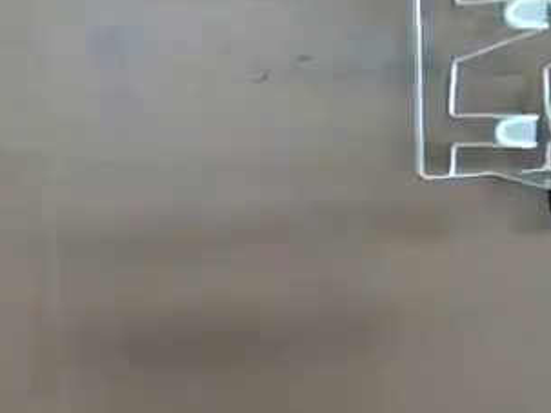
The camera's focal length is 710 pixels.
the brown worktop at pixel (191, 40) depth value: 0.576 metres
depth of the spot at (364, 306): 0.625 metres
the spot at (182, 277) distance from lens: 0.603 metres
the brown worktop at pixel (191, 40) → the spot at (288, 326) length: 0.255 metres
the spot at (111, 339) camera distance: 0.604 metres
